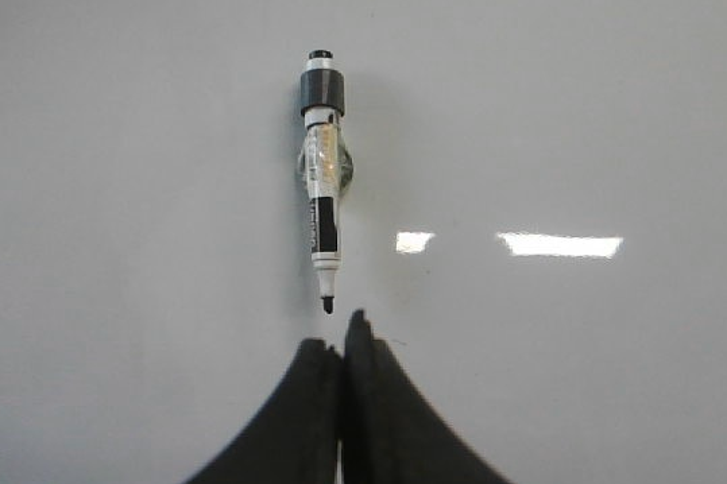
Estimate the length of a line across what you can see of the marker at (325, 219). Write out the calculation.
Actual span ≈ 13.7 cm
Endpoints: (325, 50), (325, 312)
Span in pixels = 312 - 50 = 262 px
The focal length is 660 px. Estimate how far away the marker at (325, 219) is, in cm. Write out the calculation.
Distance = focal length * actual span / span in pixels = 660 * 13.7 / 262 = 34.5 cm
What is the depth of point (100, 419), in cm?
35.3
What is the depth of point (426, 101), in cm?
36.8
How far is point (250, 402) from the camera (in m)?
0.352
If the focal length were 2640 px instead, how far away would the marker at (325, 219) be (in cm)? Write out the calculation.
Distance = focal length * actual span / span in pixels = 2640 * 13.7 / 262 = 138.0 cm
